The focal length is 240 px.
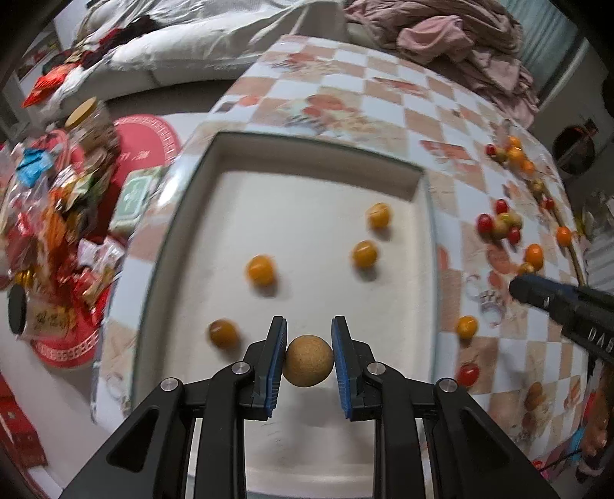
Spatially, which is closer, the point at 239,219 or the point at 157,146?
the point at 239,219

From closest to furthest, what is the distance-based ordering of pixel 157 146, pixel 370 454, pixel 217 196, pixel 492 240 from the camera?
pixel 370 454
pixel 217 196
pixel 492 240
pixel 157 146

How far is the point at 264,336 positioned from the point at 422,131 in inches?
12.96

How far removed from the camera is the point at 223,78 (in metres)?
0.849

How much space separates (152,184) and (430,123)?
49.7cm

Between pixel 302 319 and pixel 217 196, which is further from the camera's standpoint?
pixel 217 196

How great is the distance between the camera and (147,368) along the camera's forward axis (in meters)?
0.134

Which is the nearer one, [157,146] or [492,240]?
[492,240]

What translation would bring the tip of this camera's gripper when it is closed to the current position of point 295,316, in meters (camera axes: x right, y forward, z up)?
(-0.010, 0.045, -0.006)

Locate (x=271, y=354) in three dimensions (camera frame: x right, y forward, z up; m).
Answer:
(-0.015, 0.087, -0.036)

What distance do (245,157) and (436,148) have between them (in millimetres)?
249

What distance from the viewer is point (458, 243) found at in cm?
22.0

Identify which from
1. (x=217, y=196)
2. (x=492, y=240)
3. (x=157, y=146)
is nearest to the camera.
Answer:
(x=217, y=196)

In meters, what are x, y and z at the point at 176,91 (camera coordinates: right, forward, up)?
(-0.837, 1.028, 1.074)

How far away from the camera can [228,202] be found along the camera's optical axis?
0.205 meters

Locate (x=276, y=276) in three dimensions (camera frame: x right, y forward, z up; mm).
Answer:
(-26, 185, -11)

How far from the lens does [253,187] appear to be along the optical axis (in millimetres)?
213

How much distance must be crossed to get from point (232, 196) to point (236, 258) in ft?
0.206

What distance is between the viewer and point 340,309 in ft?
0.594

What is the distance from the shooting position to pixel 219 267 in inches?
7.21

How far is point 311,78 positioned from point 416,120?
6.98 inches

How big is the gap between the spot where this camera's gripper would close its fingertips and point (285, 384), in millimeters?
63

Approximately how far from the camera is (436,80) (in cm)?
34.9

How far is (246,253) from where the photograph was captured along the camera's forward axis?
190 mm

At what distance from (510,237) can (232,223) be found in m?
0.330

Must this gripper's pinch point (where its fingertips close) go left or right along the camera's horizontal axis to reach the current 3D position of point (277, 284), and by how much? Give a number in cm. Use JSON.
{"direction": "left", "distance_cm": 2.5}

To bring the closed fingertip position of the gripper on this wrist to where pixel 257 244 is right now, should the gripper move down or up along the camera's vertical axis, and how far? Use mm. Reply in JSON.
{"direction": "up", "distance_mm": 50}
